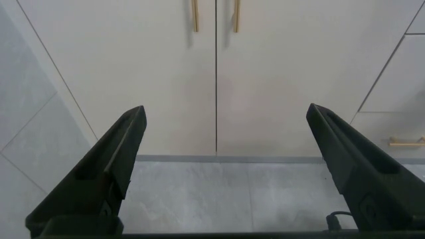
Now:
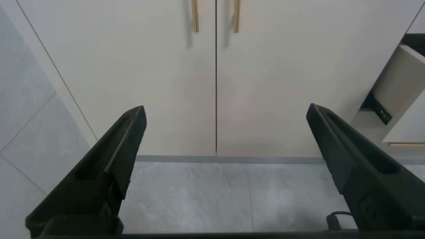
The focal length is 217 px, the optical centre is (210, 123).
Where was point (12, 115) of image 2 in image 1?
[13, 115]
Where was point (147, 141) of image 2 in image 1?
[147, 141]
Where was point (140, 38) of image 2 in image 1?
[140, 38]
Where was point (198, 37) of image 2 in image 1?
[198, 37]
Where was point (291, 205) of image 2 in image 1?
[291, 205]
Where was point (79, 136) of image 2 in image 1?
[79, 136]
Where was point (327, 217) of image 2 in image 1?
[327, 217]
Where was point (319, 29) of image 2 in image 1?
[319, 29]
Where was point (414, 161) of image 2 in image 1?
[413, 161]
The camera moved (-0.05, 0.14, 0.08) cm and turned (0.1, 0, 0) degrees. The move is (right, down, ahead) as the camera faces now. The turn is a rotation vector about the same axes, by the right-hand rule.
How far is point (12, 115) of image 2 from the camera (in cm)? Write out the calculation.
Match in image 1: (13, 115)
Lens distortion: small
Without the rotation = (13, 115) rotated by (-0.1, 0, 0) degrees = (13, 115)
Parallax in x = 13 - 12 = 1 px, too small to triangulate
Depth ≈ 47.6 cm
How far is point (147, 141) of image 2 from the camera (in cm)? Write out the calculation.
Match in image 1: (147, 141)
Lens distortion: small
Without the rotation = (147, 141) rotated by (-0.1, 0, 0) degrees = (147, 141)
Parallax in x = 147 - 147 = 0 px, too small to triangulate
Depth ≈ 72.3 cm
